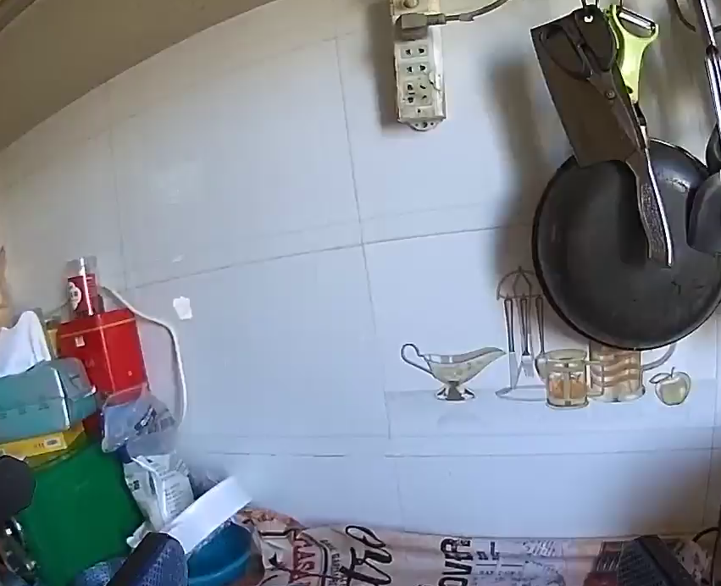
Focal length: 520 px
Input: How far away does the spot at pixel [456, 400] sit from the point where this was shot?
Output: Roughly 65.9 cm
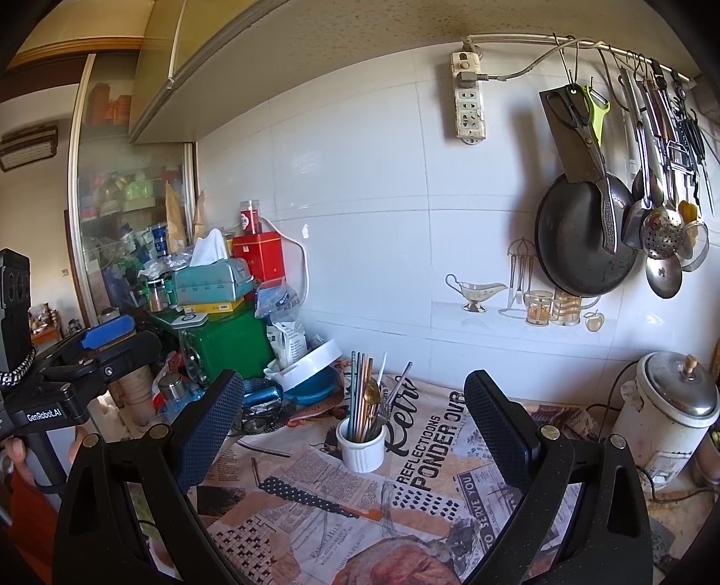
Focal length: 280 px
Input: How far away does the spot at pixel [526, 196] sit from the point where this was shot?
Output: Roughly 42.8 cm
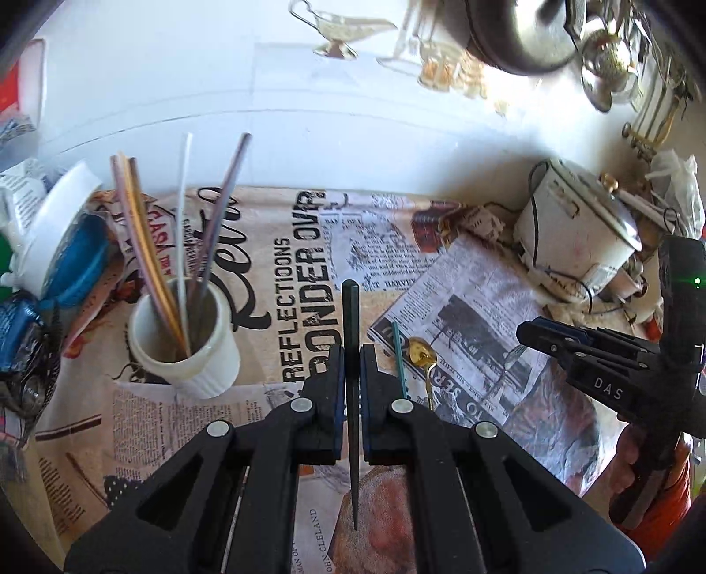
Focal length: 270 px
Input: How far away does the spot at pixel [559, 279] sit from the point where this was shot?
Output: Roughly 39.2 cm
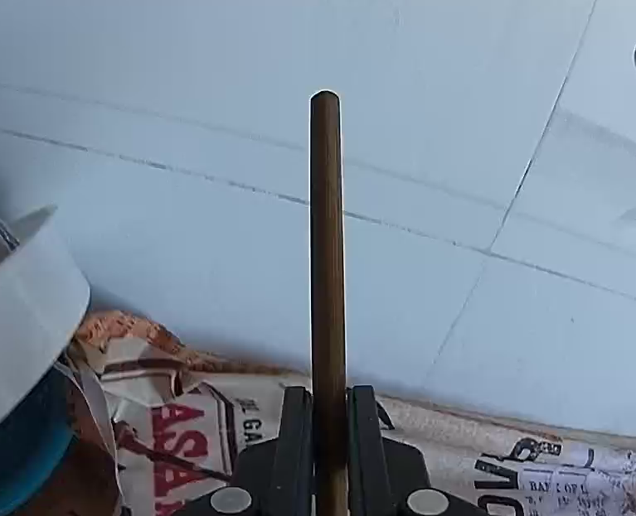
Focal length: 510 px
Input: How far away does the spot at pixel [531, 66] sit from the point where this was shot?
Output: Roughly 23.1 cm
